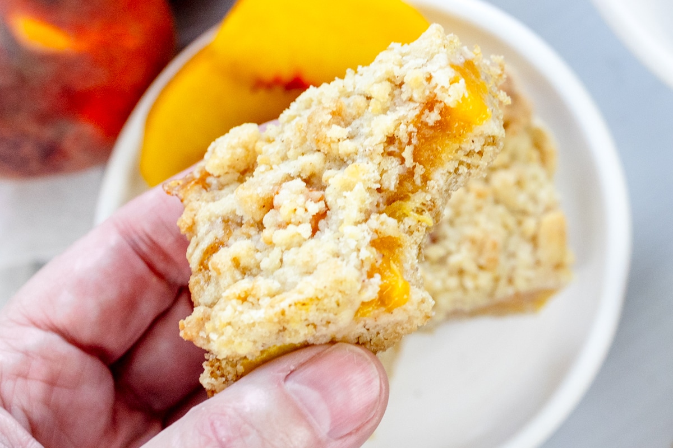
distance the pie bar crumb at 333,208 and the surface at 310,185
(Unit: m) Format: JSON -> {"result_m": 0.010}
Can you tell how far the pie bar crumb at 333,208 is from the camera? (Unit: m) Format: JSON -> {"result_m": 0.179}
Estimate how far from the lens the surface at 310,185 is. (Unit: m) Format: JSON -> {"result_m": 0.186}
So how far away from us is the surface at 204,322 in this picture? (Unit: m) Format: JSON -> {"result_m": 0.180}
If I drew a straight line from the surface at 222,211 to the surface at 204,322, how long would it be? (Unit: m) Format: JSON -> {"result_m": 0.025}
